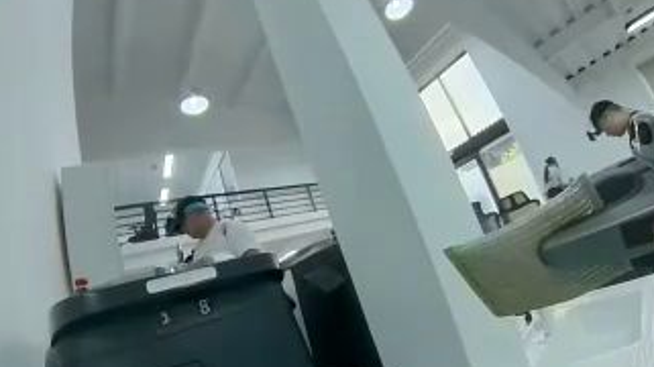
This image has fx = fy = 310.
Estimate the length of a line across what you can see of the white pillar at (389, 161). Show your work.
Physical size ~ 30.2 cm
Edge pixels: (322, 186), (441, 142)
Size in pixels = sqrt((441 - 322)**2 + (186 - 142)**2) = 127 px
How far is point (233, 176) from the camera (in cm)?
475.8
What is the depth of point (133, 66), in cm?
280.4
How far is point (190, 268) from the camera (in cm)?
55.3
